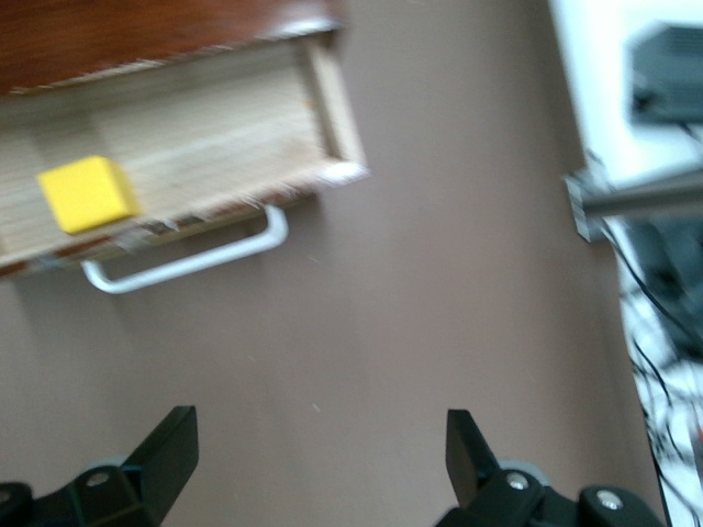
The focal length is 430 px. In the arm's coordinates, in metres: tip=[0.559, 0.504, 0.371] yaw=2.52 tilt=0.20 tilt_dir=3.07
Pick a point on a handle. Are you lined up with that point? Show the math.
Handle: pixel (188, 265)
Going straight down, the gripper lands at: (291, 310)
Error right in the picture ≈ -0.112 m
Error up in the picture ≈ 0.058 m
Picture right, in the arm's axes = (cos(yaw), sin(yaw)) = (cos(2.52), sin(2.52)) = (-0.813, 0.582)
Picture up, in the arm's axes = (-sin(yaw), cos(yaw)) = (-0.582, -0.813)
Move = error right · picture right + error up · picture up = -0.112 · (-0.813, 0.582) + 0.058 · (-0.582, -0.813) = (0.057, -0.112) m
Goal = tip + move = (0.559, 0.504) + (0.057, -0.112) = (0.616, 0.392) m
Length of the move = √(0.057² + (-0.112)²) = 0.126 m
Lined up (within 0.02 m)? 0.126 ≥ 0.02, so no
